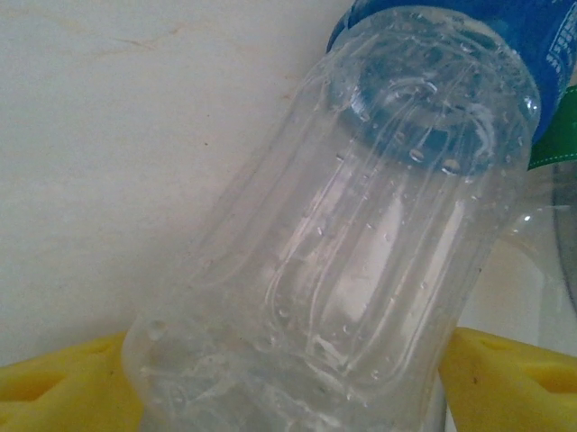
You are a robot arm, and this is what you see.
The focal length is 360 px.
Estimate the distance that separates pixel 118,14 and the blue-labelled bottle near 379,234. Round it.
Approximately 11 centimetres.
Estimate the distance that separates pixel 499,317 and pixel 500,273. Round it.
Approximately 2 centimetres.
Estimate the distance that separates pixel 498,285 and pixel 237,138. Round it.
Approximately 12 centimetres.
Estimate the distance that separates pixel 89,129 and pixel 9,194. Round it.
Approximately 3 centimetres.
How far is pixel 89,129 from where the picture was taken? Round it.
Approximately 10 centimetres.
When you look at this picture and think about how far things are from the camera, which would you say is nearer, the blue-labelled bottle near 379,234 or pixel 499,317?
The blue-labelled bottle near 379,234.
